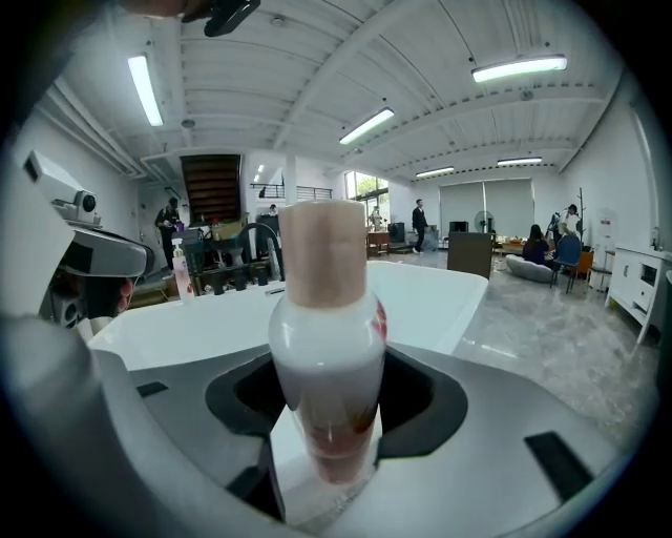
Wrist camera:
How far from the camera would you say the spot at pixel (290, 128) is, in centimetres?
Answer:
216.3 centimetres
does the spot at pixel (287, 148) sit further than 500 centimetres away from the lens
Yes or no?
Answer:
no
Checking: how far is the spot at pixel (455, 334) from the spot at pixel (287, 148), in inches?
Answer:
157.0 inches
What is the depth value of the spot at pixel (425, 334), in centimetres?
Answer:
72.0 centimetres
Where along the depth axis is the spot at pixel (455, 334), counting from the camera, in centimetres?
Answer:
28.3 centimetres
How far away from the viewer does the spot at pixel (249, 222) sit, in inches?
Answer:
117.8 inches
